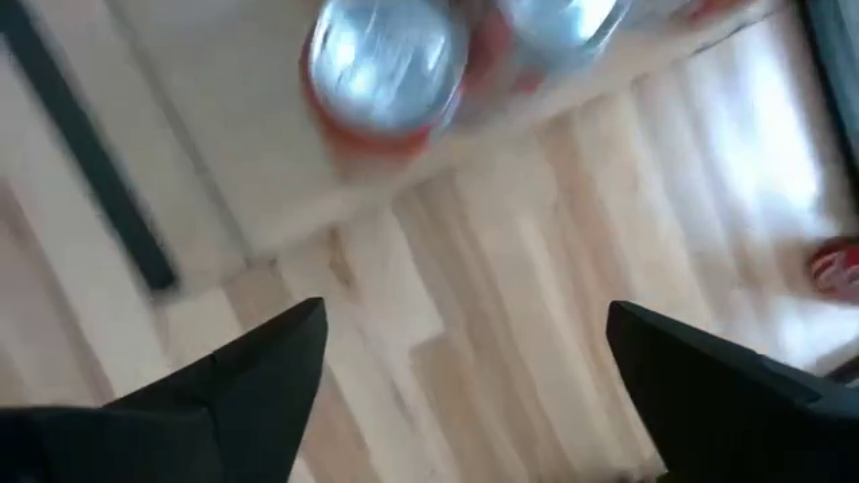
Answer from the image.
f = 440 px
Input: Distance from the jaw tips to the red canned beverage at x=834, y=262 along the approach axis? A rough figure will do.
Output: 0.26 m
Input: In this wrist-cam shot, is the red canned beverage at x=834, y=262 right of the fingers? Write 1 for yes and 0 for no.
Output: 1
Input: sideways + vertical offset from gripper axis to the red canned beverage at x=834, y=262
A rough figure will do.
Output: 0.34 m right, 0.10 m down
